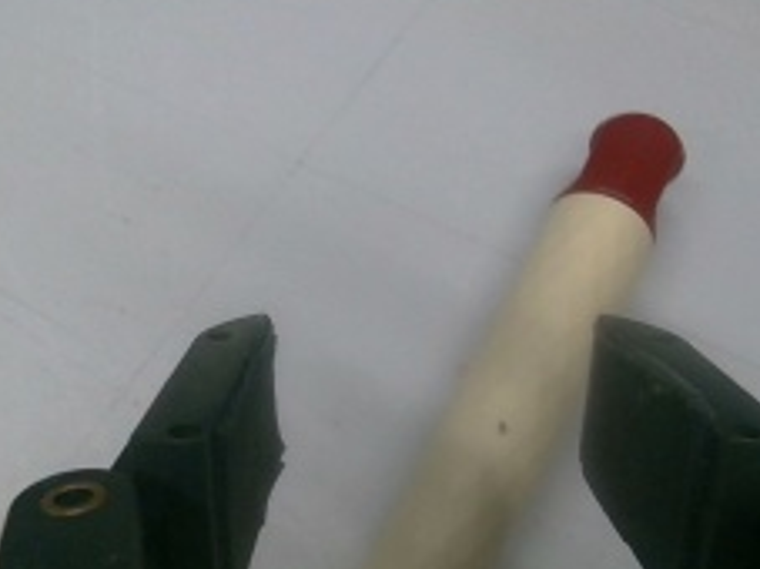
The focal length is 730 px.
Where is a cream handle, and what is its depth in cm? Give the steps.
Position in the image: (487, 453)
Edges: (442, 411), (546, 466)
Span in pixels = √((546 - 442)² + (466 - 411)²) = 118 px
Real span ≈ 2.2 cm
Distance = focal length × real span / span in pixels = 730 × 2.2 / 118 = 13.6 cm
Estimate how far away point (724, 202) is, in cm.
17.8
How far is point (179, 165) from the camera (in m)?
0.182
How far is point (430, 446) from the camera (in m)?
0.139
